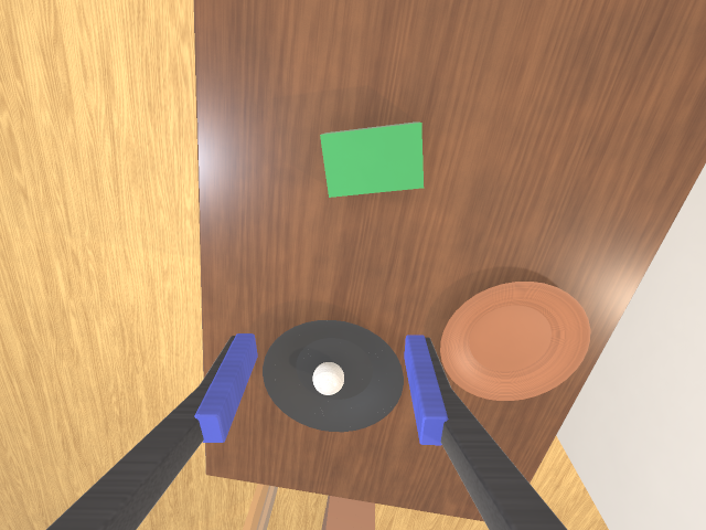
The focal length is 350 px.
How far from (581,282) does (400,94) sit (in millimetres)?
285

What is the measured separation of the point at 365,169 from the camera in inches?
12.49

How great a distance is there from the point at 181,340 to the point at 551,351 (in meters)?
1.546

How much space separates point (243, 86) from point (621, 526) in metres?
0.853

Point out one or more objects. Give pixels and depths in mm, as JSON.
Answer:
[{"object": "plate", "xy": [357, 363], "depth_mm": 449}, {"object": "block", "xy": [373, 159], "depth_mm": 313}, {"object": "ball", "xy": [328, 378], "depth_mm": 418}]

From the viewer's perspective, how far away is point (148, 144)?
122.5cm

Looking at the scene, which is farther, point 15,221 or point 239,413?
point 15,221

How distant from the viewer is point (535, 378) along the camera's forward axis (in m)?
0.432

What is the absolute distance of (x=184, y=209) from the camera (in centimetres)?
131.2

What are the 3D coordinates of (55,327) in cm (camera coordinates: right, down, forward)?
(-135.9, 28.5, 157.8)

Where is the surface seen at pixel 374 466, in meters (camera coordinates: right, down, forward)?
(0.033, 0.309, 0.529)

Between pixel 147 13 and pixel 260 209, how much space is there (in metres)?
1.129

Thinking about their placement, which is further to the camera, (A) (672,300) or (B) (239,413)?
(A) (672,300)

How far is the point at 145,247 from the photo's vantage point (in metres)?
1.388

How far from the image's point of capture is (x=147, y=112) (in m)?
1.183

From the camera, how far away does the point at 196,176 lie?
1259 millimetres

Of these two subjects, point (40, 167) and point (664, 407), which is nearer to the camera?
point (664, 407)

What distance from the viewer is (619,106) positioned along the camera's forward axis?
1.044 ft
